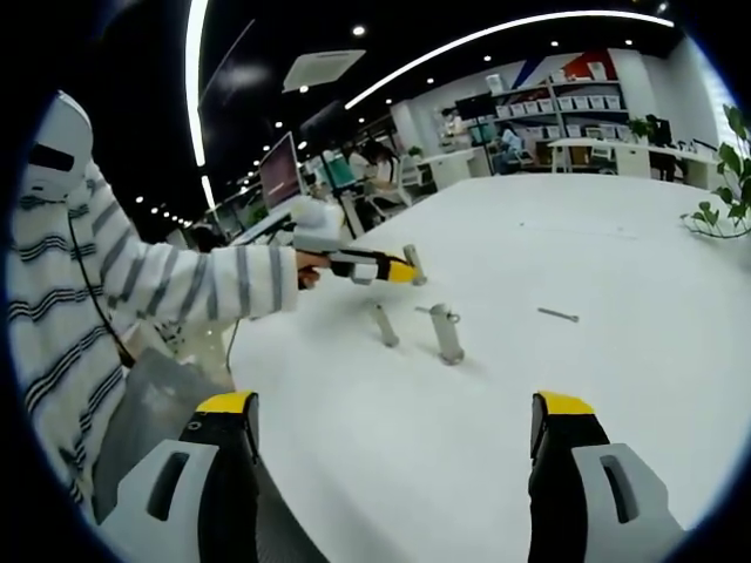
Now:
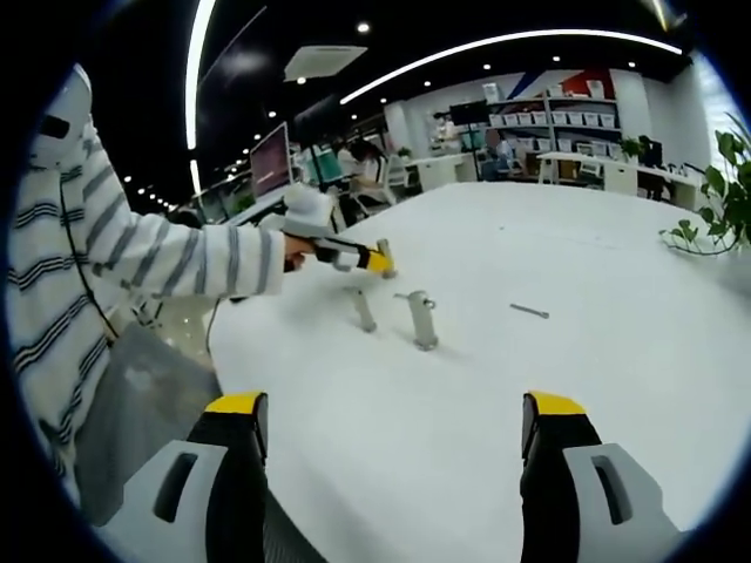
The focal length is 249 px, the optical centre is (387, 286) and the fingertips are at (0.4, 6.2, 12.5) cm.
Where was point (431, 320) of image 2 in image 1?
[455, 334]
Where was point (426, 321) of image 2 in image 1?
[450, 335]
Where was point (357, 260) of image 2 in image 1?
[375, 272]
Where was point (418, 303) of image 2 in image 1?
[441, 317]
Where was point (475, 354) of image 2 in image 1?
[503, 367]
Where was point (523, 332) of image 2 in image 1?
[551, 338]
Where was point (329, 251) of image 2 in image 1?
[344, 264]
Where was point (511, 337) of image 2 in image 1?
[539, 346]
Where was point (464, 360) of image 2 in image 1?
[491, 374]
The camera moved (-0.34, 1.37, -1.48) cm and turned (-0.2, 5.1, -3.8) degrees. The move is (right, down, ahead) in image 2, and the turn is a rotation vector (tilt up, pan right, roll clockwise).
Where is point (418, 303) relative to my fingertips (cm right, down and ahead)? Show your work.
In image 1: (441, 317)
Lens distortion: too large to triangulate
Depth: about 23.5 cm
Right of the camera = (x - centre x) * depth / focal length = (418 - 387) * 23.5 / 249 = 2.9 cm
Down from the camera = (y - centre y) * depth / focal length = (303 - 286) * 23.5 / 249 = 1.6 cm
Offset = (right, down, depth) - fingertips = (2.9, 1.6, 23.5) - (0.4, 6.2, 12.5) = (2.5, -4.6, 11.0) cm
Between the fingers? no
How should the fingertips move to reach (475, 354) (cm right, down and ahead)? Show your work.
In image 1: (503, 367)
Lens distortion: too large to triangulate
Depth: about 23.6 cm
Right of the camera: about 9.0 cm
Down from the camera: about 6.9 cm
Offset = (right, down, depth) - fingertips = (9.0, 6.9, 23.6) - (0.4, 6.2, 12.5) = (8.6, 0.7, 11.1) cm
Between the fingers? no
